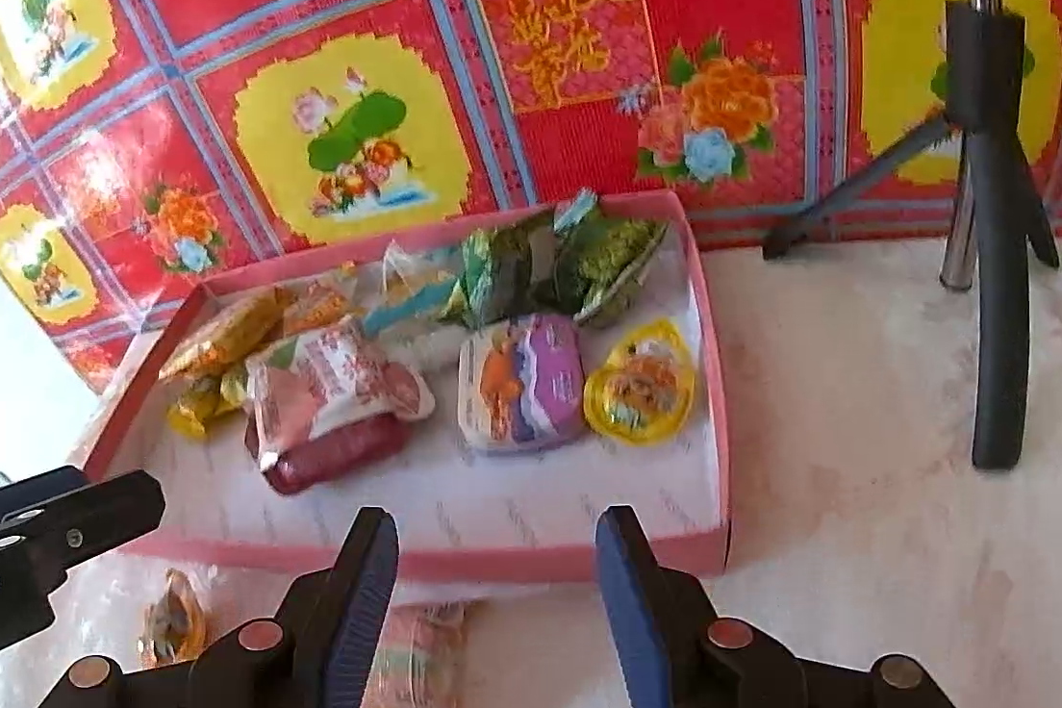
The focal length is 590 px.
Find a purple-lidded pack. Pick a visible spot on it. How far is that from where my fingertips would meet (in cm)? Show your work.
Where the fingertips would meet: pixel (506, 529), depth ≈ 12.9 cm
Purple-lidded pack: pixel (522, 372), depth ≈ 21.9 cm
Forward = object depth - fingertip depth = 21.9 - 12.9 = 9.0 cm
Right of the fingertips ≈ 0.7 cm
Down from the fingertips ≈ -3.5 cm
Straight-line distance = sqrt(forward^2 + right^2 + down^2) = sqrt(9.0^2 + 0.7^2 + (-3.5)^2) = 9.7 cm
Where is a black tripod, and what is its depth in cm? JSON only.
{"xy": [992, 177], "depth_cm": 14.0}
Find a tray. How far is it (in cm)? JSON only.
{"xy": [474, 516], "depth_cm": 20.2}
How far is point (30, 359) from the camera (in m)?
0.45
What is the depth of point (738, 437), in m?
0.20
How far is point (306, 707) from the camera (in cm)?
6.5
